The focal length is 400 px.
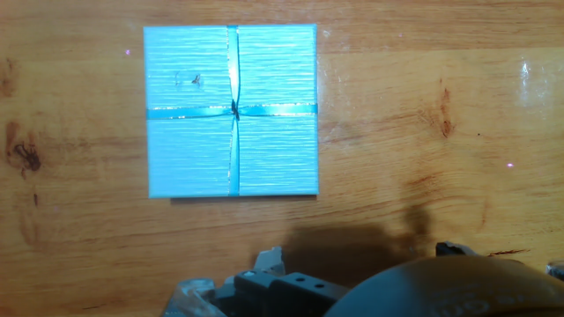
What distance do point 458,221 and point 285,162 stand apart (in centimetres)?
21.0

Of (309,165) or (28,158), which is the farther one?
(28,158)

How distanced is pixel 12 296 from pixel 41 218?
9.2 centimetres

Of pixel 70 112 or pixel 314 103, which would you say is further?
pixel 70 112

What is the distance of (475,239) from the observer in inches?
16.88

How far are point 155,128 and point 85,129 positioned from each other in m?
0.127

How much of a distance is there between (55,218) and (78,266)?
0.057 meters

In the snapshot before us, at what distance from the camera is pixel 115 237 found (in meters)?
0.430

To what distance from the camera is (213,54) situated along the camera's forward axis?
13.66 inches

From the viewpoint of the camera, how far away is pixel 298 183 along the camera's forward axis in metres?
0.352

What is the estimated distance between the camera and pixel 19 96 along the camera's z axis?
1.398 ft

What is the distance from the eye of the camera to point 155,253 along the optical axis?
430mm

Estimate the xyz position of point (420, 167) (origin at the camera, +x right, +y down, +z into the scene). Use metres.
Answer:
(0.142, 0.007, 0.427)

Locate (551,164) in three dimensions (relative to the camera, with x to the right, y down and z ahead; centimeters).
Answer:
(28.0, 0.3, 42.6)

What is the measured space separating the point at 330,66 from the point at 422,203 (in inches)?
6.95

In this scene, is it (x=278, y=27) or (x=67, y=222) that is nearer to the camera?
(x=278, y=27)

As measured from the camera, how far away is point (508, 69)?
423mm

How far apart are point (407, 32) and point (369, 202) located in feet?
0.604

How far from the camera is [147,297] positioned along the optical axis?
432 mm

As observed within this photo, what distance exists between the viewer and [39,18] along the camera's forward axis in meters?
0.423

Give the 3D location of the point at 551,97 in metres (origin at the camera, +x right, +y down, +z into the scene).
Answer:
(0.279, -0.068, 0.424)
